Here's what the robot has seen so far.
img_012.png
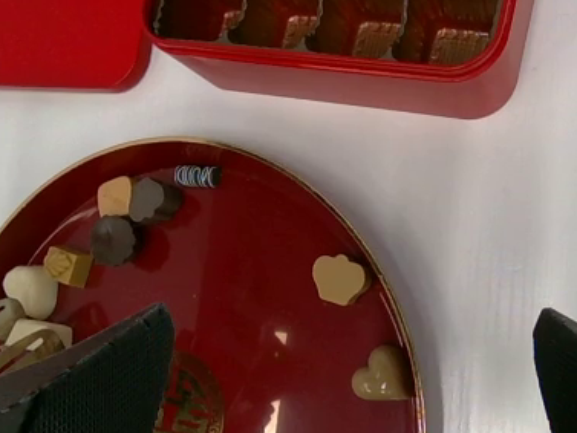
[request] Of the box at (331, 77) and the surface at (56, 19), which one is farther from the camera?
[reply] The surface at (56, 19)
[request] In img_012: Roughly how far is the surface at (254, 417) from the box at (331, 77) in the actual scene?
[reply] 0.18 metres
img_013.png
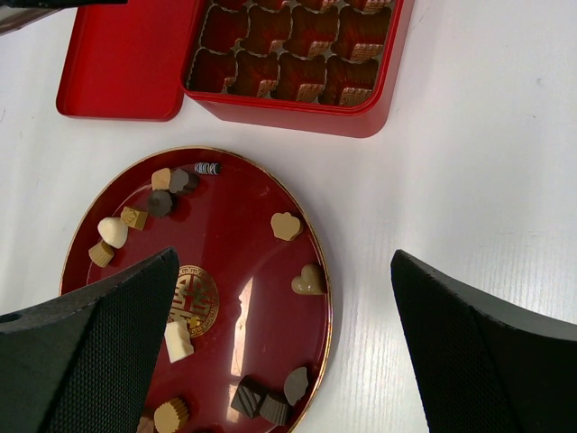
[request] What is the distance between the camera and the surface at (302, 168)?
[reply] 0.33 metres
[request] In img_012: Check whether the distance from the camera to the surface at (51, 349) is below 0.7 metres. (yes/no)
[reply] Yes
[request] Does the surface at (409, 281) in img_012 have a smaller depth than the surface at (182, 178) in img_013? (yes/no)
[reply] Yes
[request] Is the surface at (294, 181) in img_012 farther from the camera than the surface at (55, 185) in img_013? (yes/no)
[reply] No
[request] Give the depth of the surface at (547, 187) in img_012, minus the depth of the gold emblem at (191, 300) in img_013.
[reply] -0.07 metres
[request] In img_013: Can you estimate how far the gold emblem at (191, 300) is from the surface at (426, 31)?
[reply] 0.33 metres
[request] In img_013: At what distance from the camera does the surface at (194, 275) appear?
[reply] 0.35 metres
